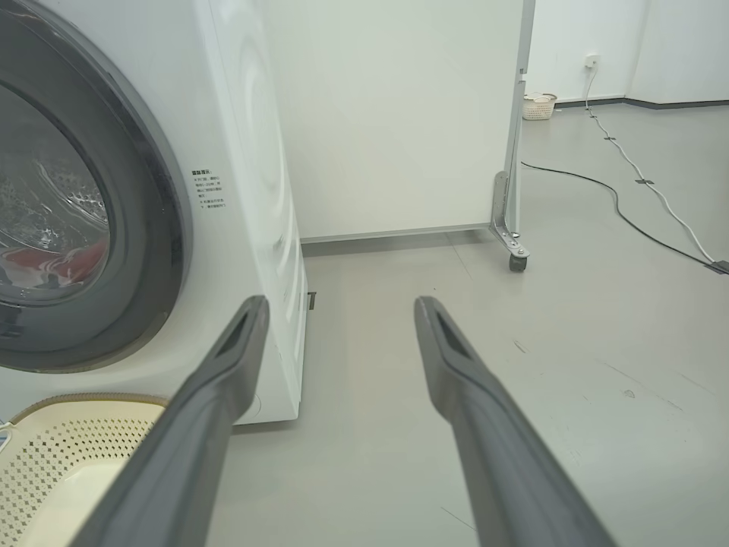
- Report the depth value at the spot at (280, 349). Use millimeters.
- 551 millimeters
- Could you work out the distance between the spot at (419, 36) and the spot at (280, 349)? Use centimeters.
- 78.0 centimeters
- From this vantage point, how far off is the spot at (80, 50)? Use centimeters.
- 31.8 centimeters
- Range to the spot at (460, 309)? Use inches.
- 35.6 inches
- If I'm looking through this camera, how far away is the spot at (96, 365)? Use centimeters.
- 46.1 centimeters
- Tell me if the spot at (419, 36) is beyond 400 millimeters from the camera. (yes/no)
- yes
